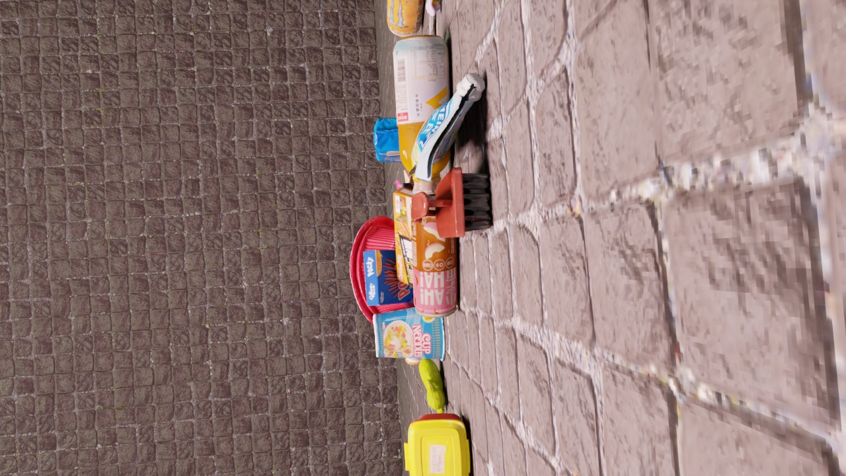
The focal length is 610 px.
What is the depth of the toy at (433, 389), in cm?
99.3
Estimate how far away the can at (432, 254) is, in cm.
76.8
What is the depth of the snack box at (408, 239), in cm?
88.7
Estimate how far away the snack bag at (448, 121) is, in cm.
62.3
